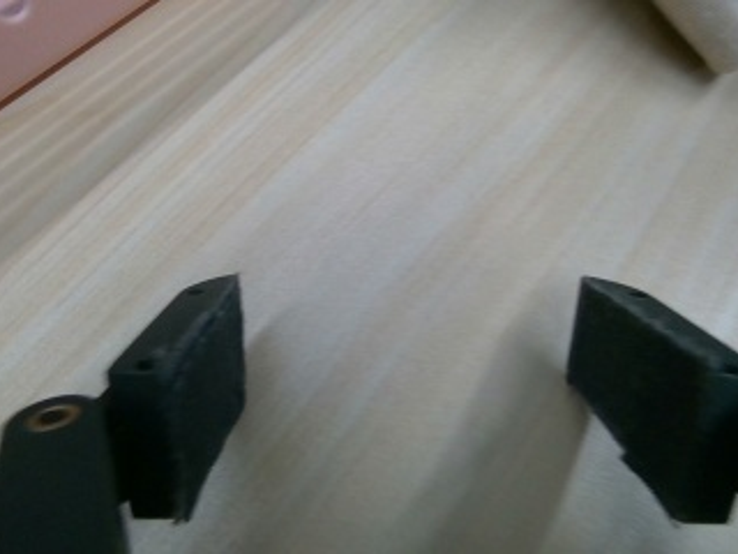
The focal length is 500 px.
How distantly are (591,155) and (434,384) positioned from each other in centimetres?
7.5

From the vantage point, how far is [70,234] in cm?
12.1

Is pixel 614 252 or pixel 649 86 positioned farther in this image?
pixel 649 86

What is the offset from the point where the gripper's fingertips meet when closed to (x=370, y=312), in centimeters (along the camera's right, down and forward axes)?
(-0.8, 0.1, 0.0)

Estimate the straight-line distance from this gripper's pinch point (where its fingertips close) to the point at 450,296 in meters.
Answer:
0.011

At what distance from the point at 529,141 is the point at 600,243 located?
0.109ft

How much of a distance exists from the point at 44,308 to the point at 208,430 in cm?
6.5

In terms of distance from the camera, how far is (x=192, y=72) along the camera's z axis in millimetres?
143

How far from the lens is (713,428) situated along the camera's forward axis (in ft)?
0.208

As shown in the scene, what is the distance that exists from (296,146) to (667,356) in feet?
0.325

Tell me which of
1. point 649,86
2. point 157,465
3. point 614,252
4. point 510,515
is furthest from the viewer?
point 649,86

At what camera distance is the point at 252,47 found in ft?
0.485

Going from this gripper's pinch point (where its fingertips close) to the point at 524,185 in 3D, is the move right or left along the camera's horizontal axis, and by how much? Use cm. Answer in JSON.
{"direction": "right", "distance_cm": 3.1}

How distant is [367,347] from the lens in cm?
11.0

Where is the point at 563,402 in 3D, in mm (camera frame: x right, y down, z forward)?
(41, 26, 105)

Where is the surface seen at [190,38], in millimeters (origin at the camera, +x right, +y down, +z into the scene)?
(-54, -72, 149)

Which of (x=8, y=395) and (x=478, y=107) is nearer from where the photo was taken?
(x=8, y=395)

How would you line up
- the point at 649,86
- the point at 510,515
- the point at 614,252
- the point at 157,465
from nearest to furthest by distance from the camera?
the point at 157,465 → the point at 510,515 → the point at 614,252 → the point at 649,86

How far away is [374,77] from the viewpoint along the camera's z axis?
0.143m

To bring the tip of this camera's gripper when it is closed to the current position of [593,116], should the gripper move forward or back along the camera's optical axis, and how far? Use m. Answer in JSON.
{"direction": "forward", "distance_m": 0.024}

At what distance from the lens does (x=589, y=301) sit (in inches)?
3.40

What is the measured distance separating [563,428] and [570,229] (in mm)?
48

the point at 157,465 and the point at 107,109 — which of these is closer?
the point at 157,465

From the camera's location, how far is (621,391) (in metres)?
0.078

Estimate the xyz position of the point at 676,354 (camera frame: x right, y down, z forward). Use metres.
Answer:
(0.041, 0.010, 0.067)

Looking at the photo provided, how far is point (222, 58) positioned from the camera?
14.6 centimetres

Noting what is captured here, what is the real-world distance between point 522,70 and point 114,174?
0.116 metres
